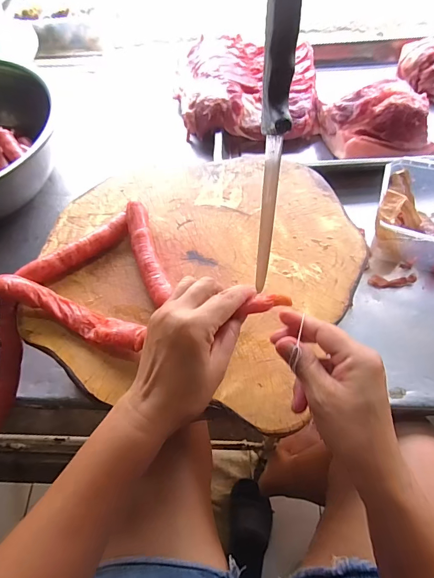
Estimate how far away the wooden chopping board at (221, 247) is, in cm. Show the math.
Edge pixels: (21, 308), (348, 308)
Physical span ≈ 41.1 cm
Span in the image = 348 − 21 = 327 px
Focal length ≈ 360 px
Distance = focal length × physical span ÷ span in the image = 360 × 41.1 ÷ 327 = 45.2 cm
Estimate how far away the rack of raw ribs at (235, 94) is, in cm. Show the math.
Edge pixels: (174, 87), (316, 87)
Physical span ≈ 28.2 cm
Span in the image = 316 − 174 = 142 px
Distance = focal length × physical span ÷ span in the image = 360 × 28.2 ÷ 142 = 71.5 cm
